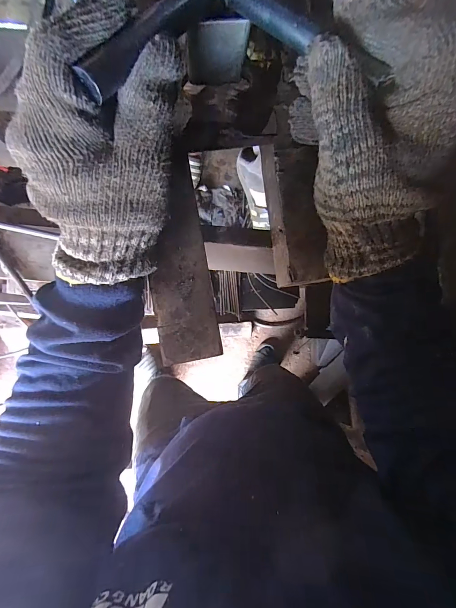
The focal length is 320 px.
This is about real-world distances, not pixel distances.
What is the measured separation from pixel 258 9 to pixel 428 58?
0.101 m

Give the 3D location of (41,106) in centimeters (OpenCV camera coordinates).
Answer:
(-8.8, -9.3, 15.0)

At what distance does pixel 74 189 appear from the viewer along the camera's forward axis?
171 mm

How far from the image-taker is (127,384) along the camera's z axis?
0.275 meters

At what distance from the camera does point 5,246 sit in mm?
282

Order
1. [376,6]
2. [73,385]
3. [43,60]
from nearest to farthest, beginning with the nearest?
[43,60], [376,6], [73,385]

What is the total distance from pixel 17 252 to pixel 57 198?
14.3cm

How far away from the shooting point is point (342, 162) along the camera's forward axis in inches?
7.13

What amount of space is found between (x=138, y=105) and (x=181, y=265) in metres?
0.117

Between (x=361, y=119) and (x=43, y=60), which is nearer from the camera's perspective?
(x=43, y=60)

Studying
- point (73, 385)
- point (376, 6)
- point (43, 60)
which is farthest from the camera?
point (73, 385)

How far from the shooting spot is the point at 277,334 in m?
1.299

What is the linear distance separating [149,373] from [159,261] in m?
1.005

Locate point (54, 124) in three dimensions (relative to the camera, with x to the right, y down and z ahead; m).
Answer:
(-0.084, -0.087, 0.154)

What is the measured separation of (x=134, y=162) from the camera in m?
0.174

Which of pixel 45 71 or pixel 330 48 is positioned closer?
pixel 45 71

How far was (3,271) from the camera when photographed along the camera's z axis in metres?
0.279

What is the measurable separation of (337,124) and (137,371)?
1.128 meters

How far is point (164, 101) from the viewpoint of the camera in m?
0.171

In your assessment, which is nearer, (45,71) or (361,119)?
(45,71)

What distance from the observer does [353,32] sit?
170mm

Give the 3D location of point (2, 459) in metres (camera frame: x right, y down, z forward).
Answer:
(-0.164, 0.113, 0.231)

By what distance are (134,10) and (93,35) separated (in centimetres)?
3.0
